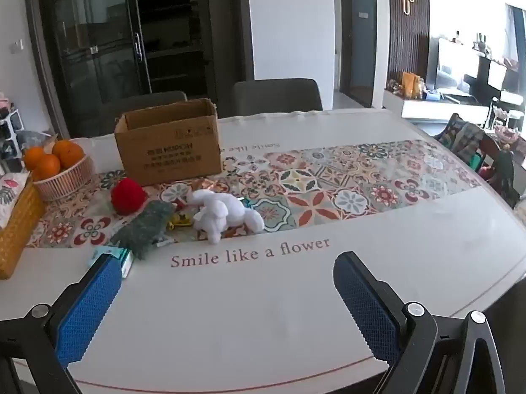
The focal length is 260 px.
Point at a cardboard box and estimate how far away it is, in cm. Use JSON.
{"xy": [170, 142], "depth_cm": 56.3}
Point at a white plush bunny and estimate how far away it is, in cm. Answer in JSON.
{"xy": [221, 212], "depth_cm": 43.5}
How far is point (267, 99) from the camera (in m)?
0.983
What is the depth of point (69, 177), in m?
0.595
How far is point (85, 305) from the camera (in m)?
0.075
